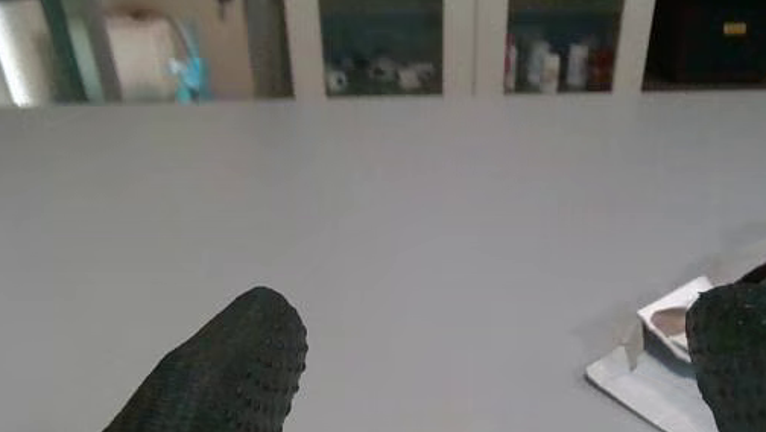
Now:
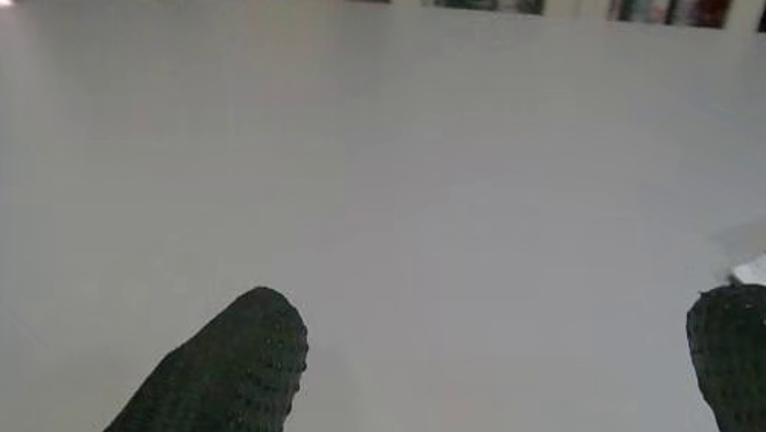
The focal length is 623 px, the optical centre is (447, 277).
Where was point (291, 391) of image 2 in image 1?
on the gripper
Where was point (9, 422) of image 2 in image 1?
out of view
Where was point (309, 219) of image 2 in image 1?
hidden
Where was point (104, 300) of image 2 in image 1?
out of view
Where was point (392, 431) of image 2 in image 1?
out of view
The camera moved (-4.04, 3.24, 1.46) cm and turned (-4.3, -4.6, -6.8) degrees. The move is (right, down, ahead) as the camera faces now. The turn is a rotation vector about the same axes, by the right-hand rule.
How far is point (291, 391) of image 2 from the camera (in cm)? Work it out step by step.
Same point in image 1: it moves with the camera, so can't triangulate
Depth by eye ≈ 9.8 cm
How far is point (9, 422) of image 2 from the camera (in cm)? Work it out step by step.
Same point in image 1: out of view, so can't triangulate
Depth by eye ≈ 18.0 cm
